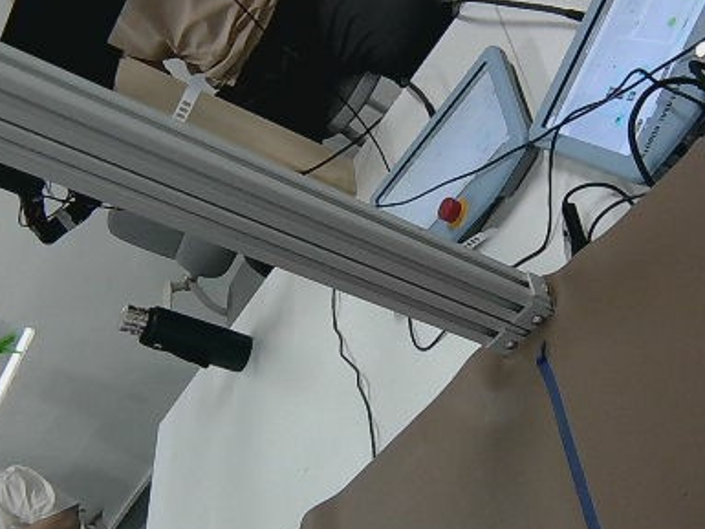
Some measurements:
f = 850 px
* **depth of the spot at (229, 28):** 1.63 m
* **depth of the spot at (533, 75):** 1.00 m
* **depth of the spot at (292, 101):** 1.67 m
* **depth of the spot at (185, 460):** 1.63 m
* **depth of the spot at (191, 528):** 1.48 m
